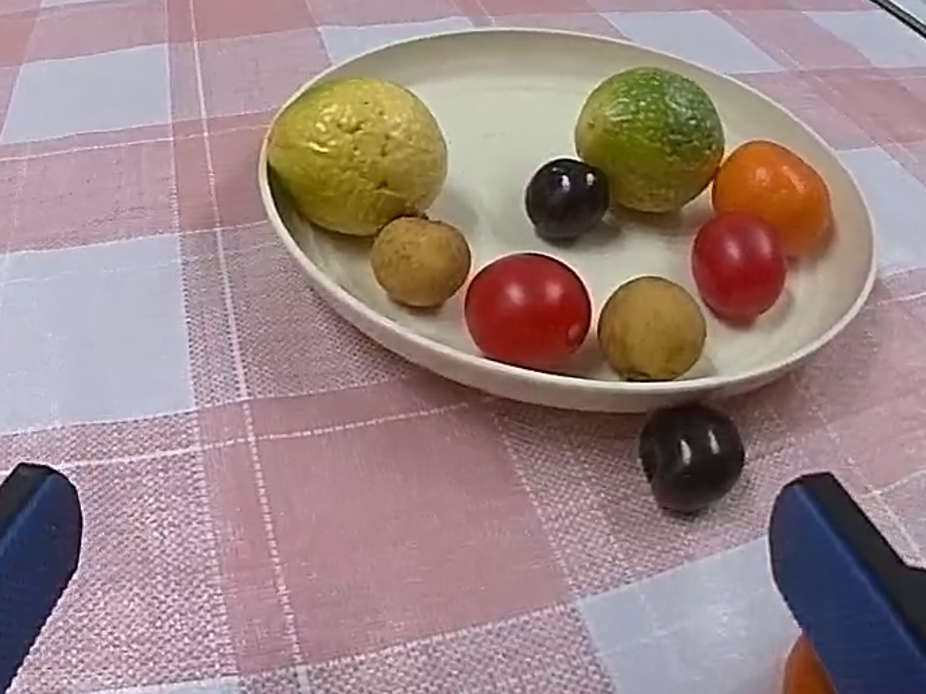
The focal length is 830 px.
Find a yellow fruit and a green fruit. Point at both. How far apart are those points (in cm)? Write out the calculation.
Yellow fruit: pixel (352, 151), depth ≈ 22.5 cm
Green fruit: pixel (651, 132), depth ≈ 24.2 cm
Offset in the image plane ≈ 8.8 cm
Depth offset = 24.2 - 22.5 = 1.7 cm
Distance = √(offset in the image plane² + depth offset²) = √(8.8² + 1.7²) = 9.0 cm
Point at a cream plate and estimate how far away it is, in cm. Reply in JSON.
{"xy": [502, 90], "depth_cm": 32.8}
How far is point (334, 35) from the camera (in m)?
0.382
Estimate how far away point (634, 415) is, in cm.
20.7
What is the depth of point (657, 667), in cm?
15.0
